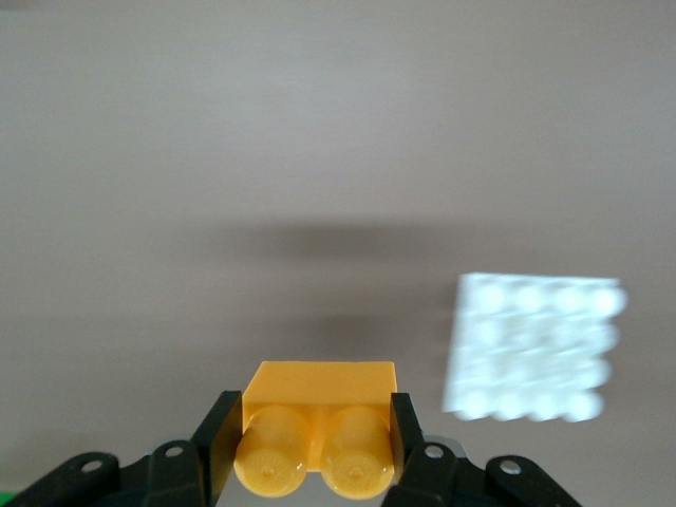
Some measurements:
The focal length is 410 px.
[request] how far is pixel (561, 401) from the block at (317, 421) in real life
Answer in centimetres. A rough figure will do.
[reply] 29
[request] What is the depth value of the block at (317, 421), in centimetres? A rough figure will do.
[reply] 15
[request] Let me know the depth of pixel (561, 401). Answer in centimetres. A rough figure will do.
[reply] 36
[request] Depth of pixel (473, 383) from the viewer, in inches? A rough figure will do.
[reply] 14
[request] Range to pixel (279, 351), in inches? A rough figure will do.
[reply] 14
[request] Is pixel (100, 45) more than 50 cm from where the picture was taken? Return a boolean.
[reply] false
